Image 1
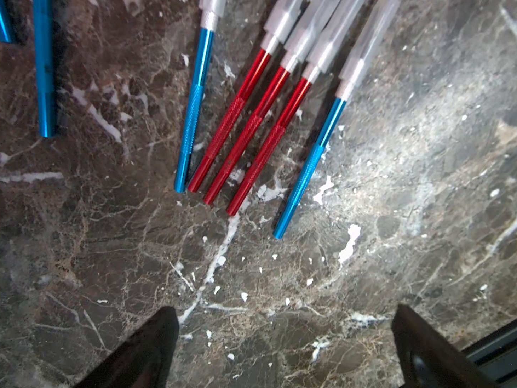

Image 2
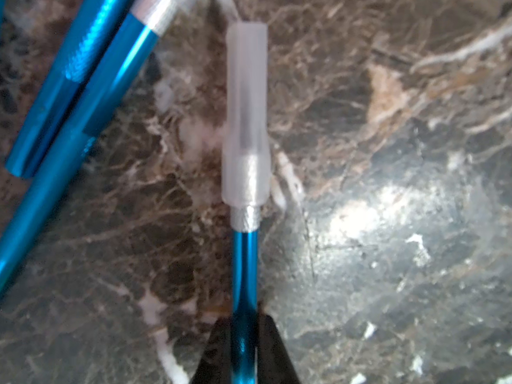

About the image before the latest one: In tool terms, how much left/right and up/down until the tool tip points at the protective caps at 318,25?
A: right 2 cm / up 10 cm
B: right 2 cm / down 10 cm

A

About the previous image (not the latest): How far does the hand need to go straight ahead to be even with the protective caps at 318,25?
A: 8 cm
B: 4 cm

A

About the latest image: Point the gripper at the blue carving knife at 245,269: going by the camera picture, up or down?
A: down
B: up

B

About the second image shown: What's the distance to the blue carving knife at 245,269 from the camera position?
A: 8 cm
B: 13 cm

A

